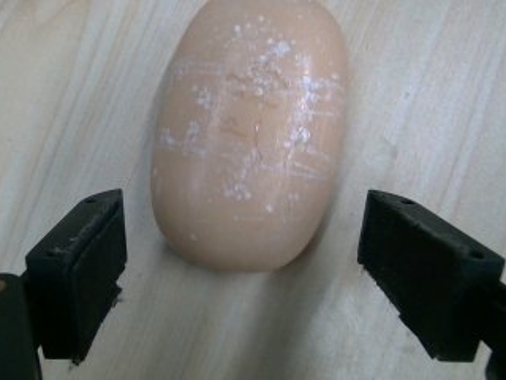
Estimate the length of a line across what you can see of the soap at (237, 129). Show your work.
True size ≈ 5.6 cm
Edge pixels: (159, 112), (338, 151)
Size in pixels = sqrt((338 - 159)^2 + (151 - 112)^2) = 183 px
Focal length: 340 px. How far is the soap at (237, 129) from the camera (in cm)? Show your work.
Depth = focal length * true size / size in pixels = 340 * 5.6 / 183 = 10.4 cm
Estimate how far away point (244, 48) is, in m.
0.100
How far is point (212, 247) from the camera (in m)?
0.100
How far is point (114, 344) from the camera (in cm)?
12.3
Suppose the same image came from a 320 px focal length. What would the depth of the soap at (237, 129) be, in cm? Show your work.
Depth = focal length * true size / size in pixels = 320 * 5.6 / 183 = 9.8 cm
